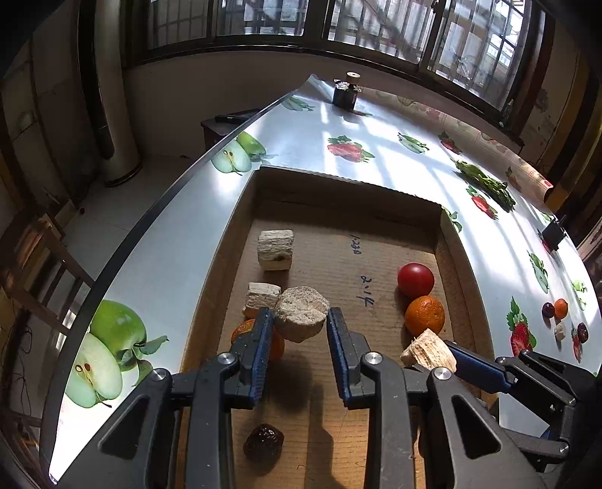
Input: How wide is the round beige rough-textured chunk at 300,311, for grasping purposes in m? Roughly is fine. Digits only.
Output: 0.03
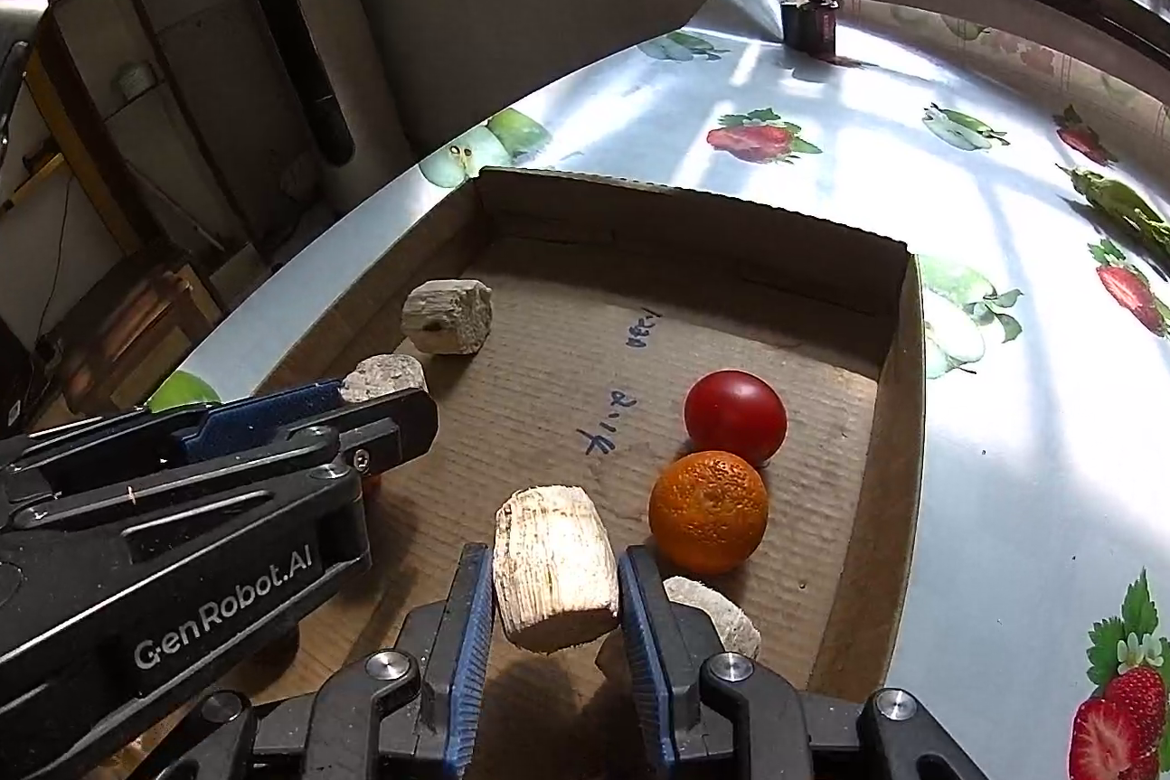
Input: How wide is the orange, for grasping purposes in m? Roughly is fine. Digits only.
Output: 0.03
